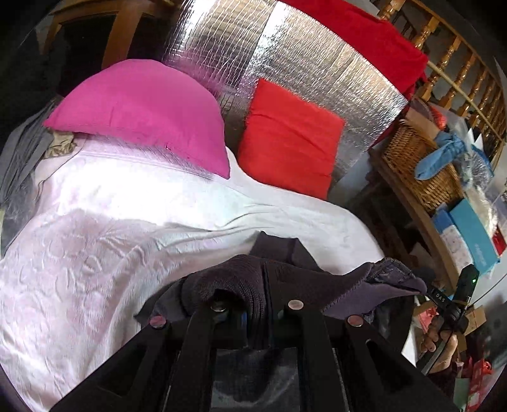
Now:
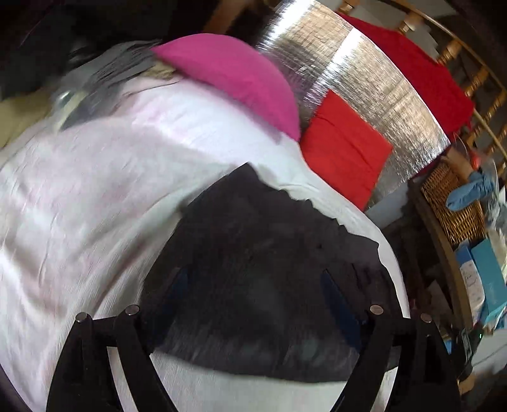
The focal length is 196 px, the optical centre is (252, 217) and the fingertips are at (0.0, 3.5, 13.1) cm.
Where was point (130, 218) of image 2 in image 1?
[98, 345]
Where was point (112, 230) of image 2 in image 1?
[92, 359]
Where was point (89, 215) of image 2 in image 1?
[68, 350]
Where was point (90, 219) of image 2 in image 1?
[70, 355]
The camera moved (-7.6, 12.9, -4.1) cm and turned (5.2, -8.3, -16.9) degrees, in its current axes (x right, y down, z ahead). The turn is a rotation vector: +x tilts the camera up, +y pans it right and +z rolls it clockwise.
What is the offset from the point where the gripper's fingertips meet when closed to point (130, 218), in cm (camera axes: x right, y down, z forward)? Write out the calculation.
Same point in image 1: (98, 345)
Lens distortion: too large to triangulate
Depth by eye ≈ 23.3 cm
Right of the camera ≈ -16.9 cm
Down from the camera ≈ 0.2 cm
Offset = (right, down, depth) - fingertips = (-16.9, 0.2, 23.3) - (0.0, 3.5, 13.1) = (-16.9, -3.3, 10.2) cm
Between the fingers? no
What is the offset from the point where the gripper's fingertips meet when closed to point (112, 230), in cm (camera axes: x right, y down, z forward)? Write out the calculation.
Same point in image 1: (92, 359)
Lens distortion: too large to triangulate
Depth by eye ≈ 20.9 cm
Right of the camera ≈ -18.5 cm
Down from the camera ≈ 1.8 cm
Offset = (right, down, depth) - fingertips = (-18.5, 1.8, 20.9) - (0.0, 3.5, 13.1) = (-18.5, -1.7, 7.8) cm
Between the fingers? no
